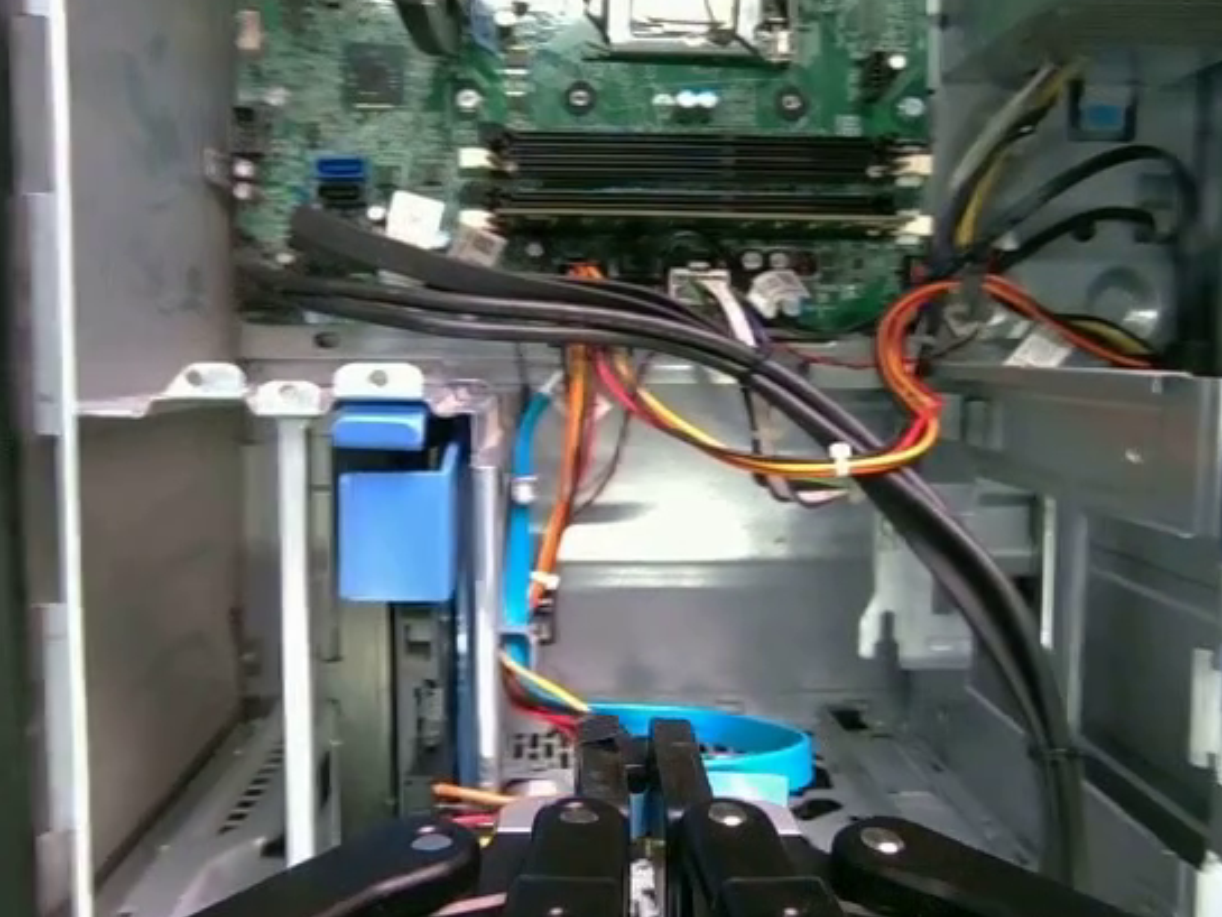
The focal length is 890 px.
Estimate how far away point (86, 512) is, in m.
0.22
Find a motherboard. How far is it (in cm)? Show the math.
Pixel: (635, 66)
Edge pixels: (239, 88), (927, 94)
Span in pixels = sqrt((927 - 239)**2 + (94 - 88)**2) = 688 px
Real span ~ 24.4 cm
Distance = focal length * real span / span in pixels = 890 * 24.4 / 688 = 31.6 cm
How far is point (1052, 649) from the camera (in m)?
0.23
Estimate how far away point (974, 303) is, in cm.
27.8
